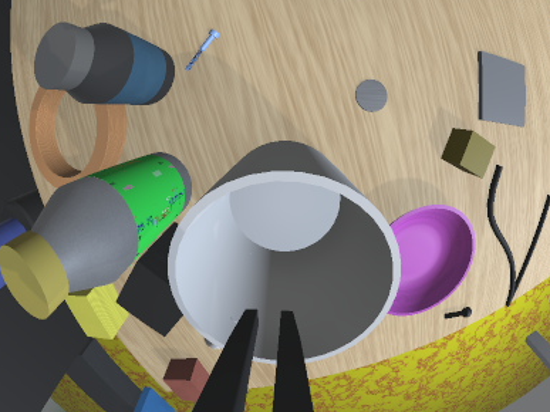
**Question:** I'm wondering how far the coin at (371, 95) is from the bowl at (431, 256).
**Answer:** About 5.5 inches.

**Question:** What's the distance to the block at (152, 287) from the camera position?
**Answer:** 5.7 inches.

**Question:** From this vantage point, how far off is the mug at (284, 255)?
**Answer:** Roughly 7.5 inches from the viewpoint.

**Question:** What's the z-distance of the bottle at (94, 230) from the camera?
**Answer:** Roughly 3.4 inches.

